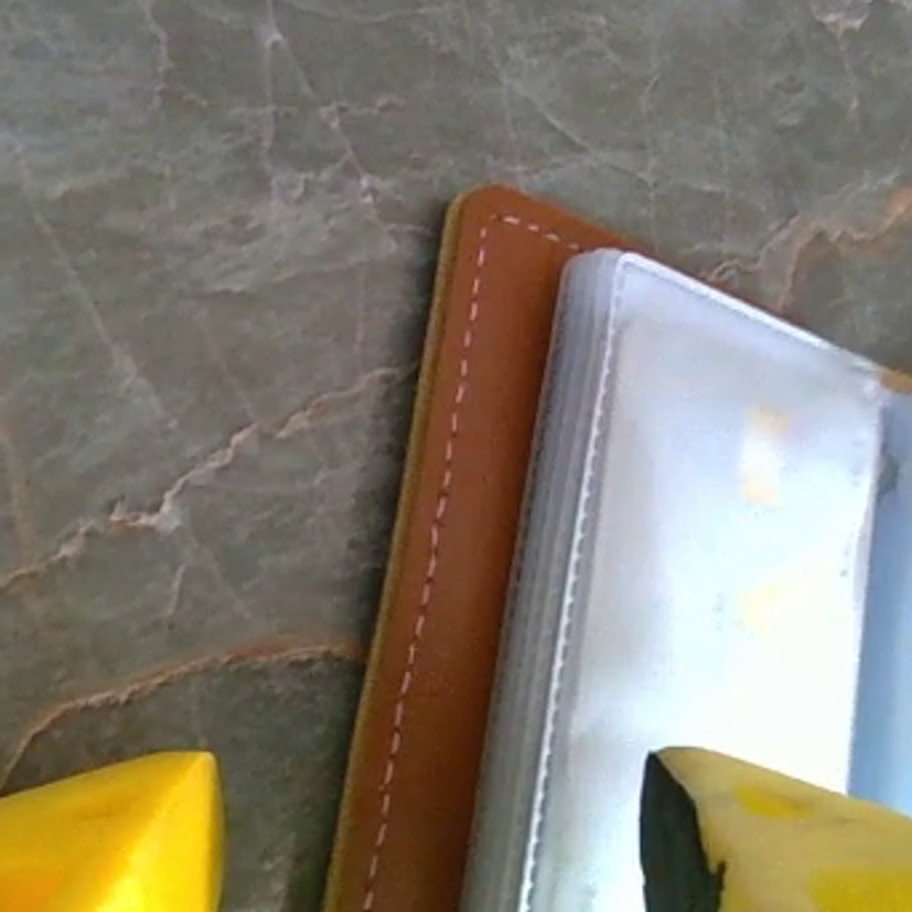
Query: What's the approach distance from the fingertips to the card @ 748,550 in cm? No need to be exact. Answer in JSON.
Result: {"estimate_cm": 3}
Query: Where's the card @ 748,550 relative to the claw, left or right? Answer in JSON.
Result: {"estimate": "right"}
